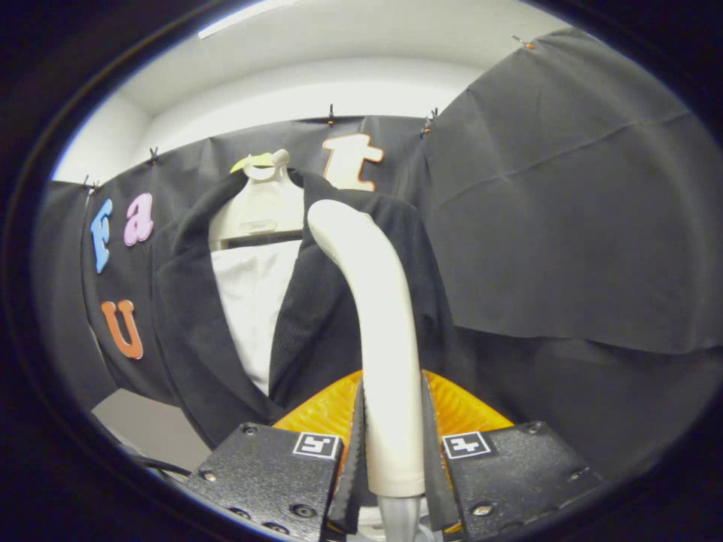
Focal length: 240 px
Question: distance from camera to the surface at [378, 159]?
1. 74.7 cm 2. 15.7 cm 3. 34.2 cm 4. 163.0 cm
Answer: 1.

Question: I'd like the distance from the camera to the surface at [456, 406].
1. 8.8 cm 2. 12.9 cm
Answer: 1.

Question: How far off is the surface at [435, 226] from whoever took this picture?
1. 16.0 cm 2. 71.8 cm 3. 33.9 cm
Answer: 2.

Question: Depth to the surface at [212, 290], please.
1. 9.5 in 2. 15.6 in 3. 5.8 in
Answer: 1.

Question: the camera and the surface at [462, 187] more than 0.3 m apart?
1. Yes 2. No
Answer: 1.

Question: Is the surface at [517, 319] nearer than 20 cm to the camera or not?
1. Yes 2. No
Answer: 2.

